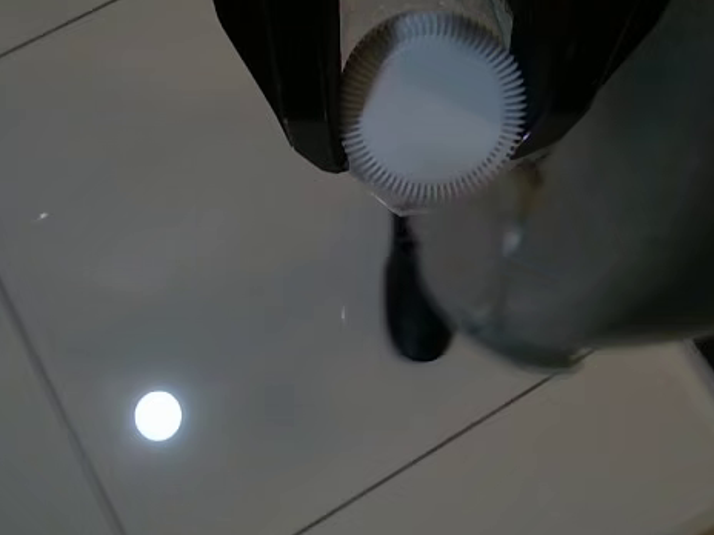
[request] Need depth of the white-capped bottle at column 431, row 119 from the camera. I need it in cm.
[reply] The white-capped bottle at column 431, row 119 sits about 9.3cm away.
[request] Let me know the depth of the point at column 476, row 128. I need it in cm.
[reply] That's 9.4cm.
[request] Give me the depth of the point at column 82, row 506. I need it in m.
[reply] The point at column 82, row 506 sits about 0.580m away.
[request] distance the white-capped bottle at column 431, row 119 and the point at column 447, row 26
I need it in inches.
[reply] Around 0.5in.
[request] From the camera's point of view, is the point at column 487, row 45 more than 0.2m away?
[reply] nope
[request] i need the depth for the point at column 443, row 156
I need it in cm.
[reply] Around 9.6cm.
